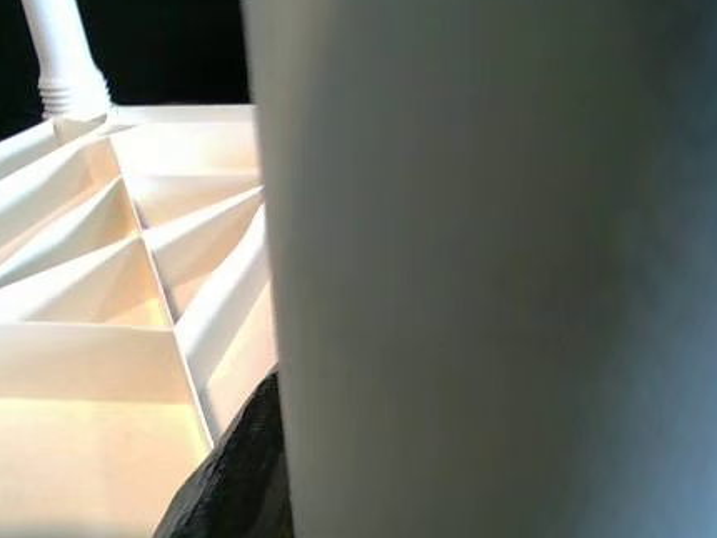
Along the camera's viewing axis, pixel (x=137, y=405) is 0.248 m out.
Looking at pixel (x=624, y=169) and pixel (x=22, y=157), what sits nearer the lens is pixel (x=624, y=169).
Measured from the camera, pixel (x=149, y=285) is 0.311 m away.
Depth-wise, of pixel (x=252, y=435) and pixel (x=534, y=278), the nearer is pixel (x=534, y=278).
